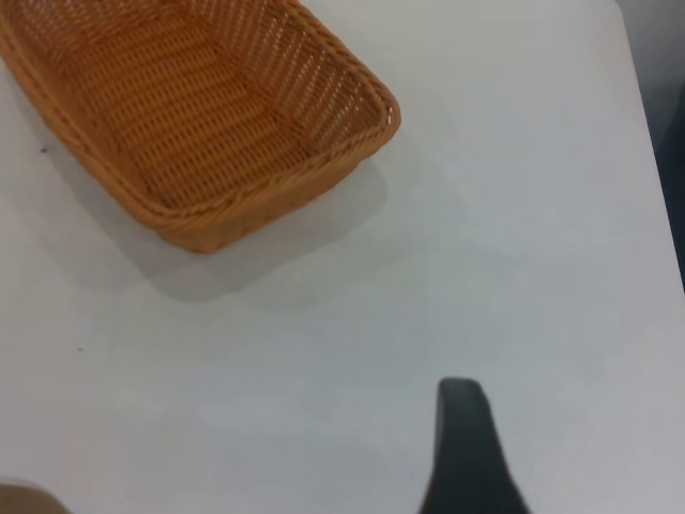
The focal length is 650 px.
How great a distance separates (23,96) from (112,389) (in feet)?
0.882

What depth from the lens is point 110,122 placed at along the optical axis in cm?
52.1

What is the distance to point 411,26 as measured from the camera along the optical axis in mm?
642

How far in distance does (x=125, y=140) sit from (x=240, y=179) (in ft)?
0.312

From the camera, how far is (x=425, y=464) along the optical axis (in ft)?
1.396

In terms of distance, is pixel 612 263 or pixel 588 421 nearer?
pixel 588 421

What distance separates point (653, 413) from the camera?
463 millimetres

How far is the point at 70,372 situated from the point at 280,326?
0.463 feet

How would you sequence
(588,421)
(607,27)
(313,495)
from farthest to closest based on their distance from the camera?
(607,27), (588,421), (313,495)

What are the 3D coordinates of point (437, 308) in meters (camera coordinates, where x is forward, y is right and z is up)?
(0.485, 0.075, -0.035)

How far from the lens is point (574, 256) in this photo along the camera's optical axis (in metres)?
0.525

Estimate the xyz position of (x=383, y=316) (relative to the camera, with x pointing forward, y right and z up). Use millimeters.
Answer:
(476, 34, -40)

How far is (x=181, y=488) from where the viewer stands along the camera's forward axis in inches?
15.76

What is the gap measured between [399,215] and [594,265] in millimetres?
160

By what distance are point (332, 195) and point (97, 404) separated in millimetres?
234

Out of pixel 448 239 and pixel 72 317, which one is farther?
pixel 448 239

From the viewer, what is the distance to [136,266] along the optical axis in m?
0.473

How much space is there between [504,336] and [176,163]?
11.19 inches

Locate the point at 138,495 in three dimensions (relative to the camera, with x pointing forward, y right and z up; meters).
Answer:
(0.396, -0.119, -0.140)

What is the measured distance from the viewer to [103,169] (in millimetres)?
398

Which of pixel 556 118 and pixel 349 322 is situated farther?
pixel 556 118

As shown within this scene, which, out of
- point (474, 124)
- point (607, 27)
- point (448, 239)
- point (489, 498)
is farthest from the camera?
point (607, 27)

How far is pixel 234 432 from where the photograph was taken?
0.421m
